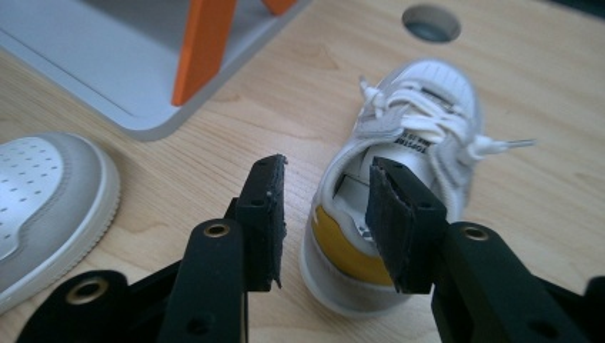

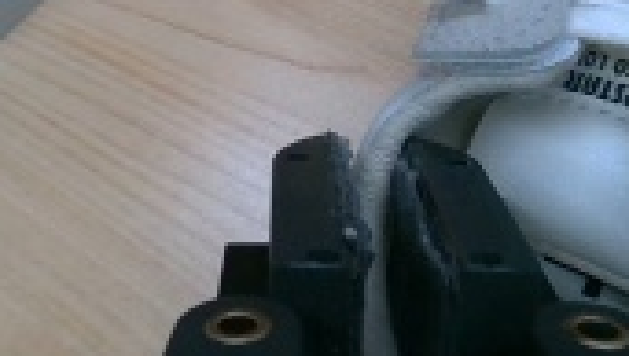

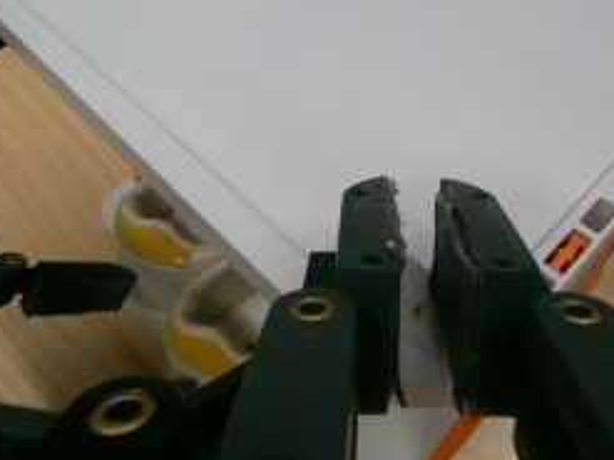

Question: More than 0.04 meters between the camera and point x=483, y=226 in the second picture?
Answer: Yes.

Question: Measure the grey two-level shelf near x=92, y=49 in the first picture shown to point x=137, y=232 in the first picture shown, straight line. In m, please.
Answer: 0.142

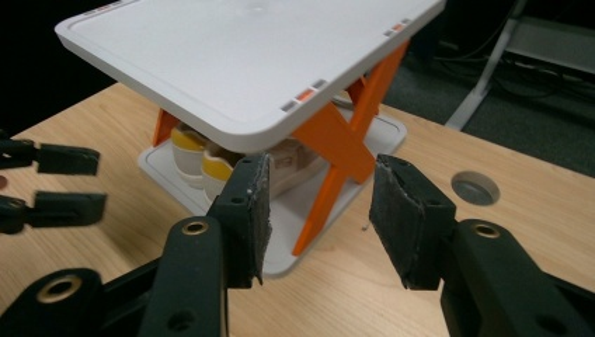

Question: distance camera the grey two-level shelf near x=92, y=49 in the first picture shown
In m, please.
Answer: 0.219

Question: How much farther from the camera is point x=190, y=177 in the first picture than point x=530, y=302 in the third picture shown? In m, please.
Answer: 0.117

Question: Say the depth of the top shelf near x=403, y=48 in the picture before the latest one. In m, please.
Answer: 0.154

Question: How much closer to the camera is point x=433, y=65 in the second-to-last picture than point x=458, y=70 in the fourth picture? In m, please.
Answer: 1.481

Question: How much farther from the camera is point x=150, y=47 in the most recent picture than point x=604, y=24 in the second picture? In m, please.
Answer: 0.124

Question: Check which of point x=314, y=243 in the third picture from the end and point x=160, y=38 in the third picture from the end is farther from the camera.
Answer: point x=160, y=38 in the third picture from the end

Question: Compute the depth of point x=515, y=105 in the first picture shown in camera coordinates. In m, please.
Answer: 0.223

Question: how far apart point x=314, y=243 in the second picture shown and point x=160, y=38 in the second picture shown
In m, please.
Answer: 0.136

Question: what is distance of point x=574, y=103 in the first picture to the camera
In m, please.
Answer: 0.225

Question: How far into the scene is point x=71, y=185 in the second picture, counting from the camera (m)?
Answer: 0.188

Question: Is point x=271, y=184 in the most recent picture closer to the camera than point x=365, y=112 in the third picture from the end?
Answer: No.

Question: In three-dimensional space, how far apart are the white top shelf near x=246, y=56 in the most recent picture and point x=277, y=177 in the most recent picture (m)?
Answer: 0.132

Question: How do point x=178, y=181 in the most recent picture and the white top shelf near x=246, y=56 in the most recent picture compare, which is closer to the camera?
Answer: white top shelf near x=246, y=56 in the most recent picture

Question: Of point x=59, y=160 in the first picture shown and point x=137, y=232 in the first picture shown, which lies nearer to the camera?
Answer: point x=59, y=160 in the first picture shown

